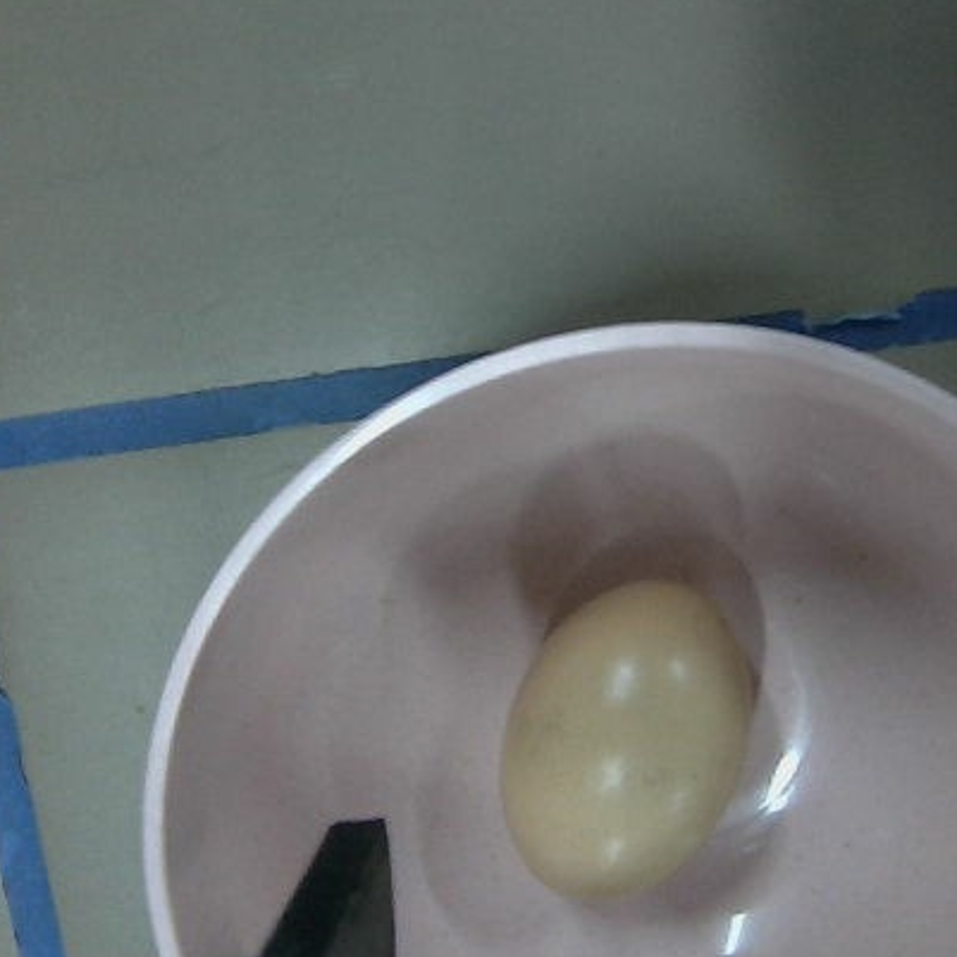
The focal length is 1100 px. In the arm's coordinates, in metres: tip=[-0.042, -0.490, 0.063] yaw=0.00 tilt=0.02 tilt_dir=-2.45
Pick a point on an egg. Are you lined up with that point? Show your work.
Egg: pixel (633, 702)
Going straight down, the gripper lands at: (700, 754)
Gap right in the picture ≈ -0.012 m
Gap up in the picture ≈ 0.009 m
Picture right, in the arm's axes = (cos(yaw), sin(yaw)) = (cos(0.00), sin(0.00)) = (1.000, 0.000)
Picture up, in the arm's axes = (-sin(yaw), cos(yaw)) = (0.000, 1.000)
Move = gap right × picture right + gap up × picture up = -0.012 × (1.000, 0.000) + 0.009 × (0.000, 1.000) = (-0.012, 0.009) m
New position = tip + move = (-0.042, -0.490) + (-0.012, 0.009) = (-0.054, -0.481) m
Distance to move = √((-0.012)² + 0.009²) = 0.015 m
Lined up (within 0.02 m)? 0.015 < 0.02, so yes
